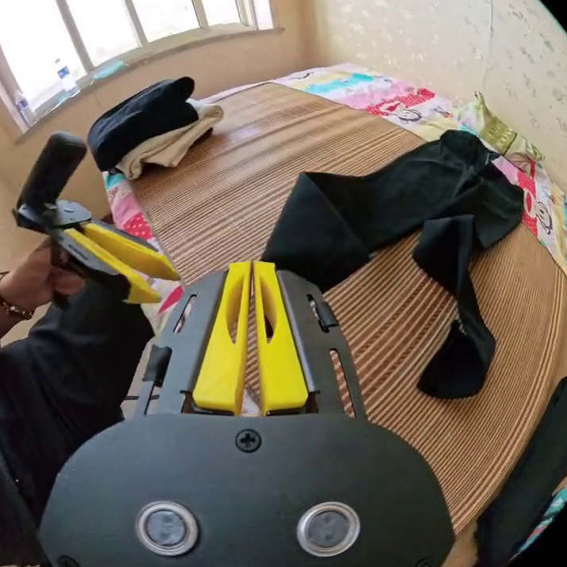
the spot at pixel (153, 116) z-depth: 20.5 inches
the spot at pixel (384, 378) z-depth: 13.3 inches
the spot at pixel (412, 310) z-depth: 15.4 inches
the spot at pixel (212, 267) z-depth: 17.3 inches
